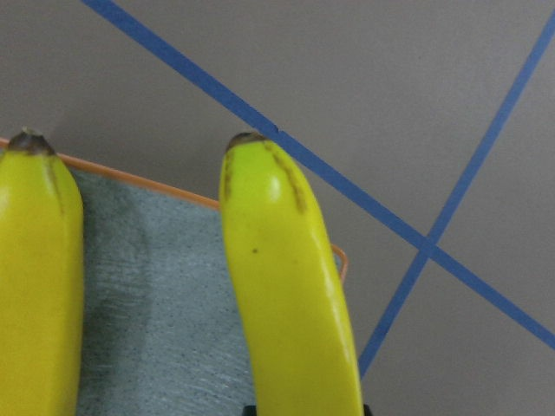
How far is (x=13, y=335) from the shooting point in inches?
5.95

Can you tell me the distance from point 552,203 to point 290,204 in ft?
0.860

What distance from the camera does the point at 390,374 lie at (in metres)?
0.279

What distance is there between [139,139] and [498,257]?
0.264 metres

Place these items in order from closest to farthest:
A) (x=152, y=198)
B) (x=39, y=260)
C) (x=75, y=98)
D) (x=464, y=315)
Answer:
1. (x=39, y=260)
2. (x=152, y=198)
3. (x=75, y=98)
4. (x=464, y=315)

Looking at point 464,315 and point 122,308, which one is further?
point 464,315

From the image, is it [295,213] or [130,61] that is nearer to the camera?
[295,213]

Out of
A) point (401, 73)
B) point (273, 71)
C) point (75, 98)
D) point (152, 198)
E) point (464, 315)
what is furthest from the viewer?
point (464, 315)

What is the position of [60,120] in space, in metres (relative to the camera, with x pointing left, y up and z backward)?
(0.116, 0.048, -0.215)

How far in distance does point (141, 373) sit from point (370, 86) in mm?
216

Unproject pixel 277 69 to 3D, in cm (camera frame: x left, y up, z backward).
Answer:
(0.0, 8.6, -24.6)

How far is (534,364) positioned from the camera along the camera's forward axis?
314 mm

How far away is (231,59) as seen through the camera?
0.782 feet

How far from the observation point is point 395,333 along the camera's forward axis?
278mm

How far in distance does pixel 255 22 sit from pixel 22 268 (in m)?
0.182

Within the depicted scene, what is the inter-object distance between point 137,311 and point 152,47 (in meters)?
0.144

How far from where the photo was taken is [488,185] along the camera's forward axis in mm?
294

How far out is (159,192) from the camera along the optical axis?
0.174 meters

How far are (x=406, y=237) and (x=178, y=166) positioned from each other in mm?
159

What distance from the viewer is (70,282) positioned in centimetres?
15.9

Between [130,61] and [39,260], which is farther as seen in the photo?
[130,61]

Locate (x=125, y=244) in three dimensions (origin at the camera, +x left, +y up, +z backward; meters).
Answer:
(0.069, -0.016, -0.181)

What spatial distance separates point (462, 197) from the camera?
0.945ft
